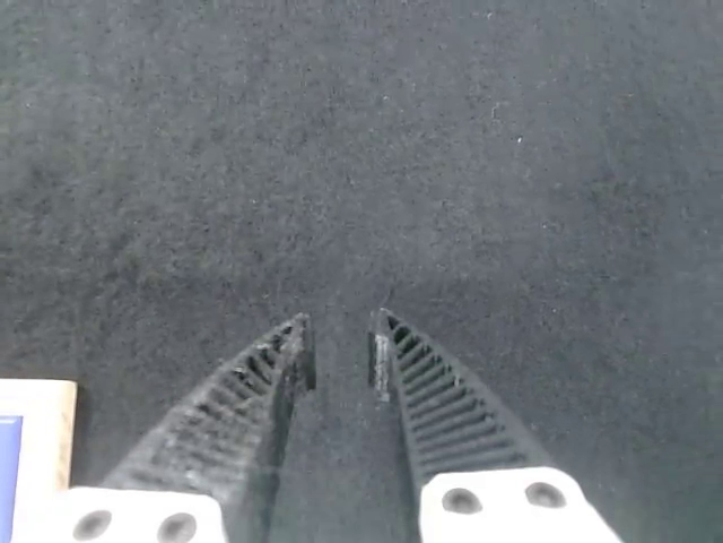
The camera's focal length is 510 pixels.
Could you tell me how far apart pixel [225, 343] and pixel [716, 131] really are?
Roughly 182 mm.
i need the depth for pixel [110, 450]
Roughly 153 mm.
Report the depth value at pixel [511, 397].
Roughly 161 mm.
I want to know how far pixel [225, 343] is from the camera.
Roughly 159 mm.
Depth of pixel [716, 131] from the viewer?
Roughly 179 mm.
